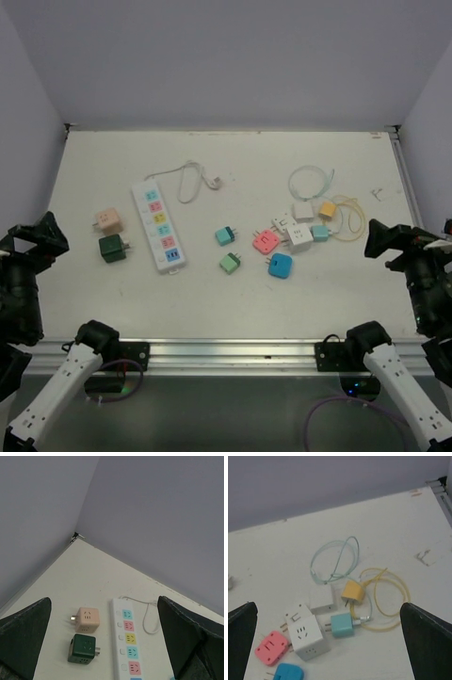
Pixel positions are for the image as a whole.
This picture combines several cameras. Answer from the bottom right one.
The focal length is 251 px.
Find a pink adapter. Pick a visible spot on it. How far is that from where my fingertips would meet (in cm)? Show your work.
Where the fingertips would meet: at (328, 609), depth ≈ 14.9 cm
Pink adapter: at (272, 648), depth ≈ 51.4 cm
Ahead = object depth − fingertip depth = 51.4 − 14.9 = 36.5 cm
Right of the fingertips ≈ -11.7 cm
Down from the fingertips ≈ 12.5 cm
Total distance = √(ahead² + right² + down²) = √(36.5² + (-11.7)² + 12.5²) = 40.3 cm
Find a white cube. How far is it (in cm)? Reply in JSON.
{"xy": [306, 632], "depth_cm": 46.8}
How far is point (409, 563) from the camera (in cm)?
57.6
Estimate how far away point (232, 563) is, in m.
0.725
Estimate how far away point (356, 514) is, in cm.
72.2
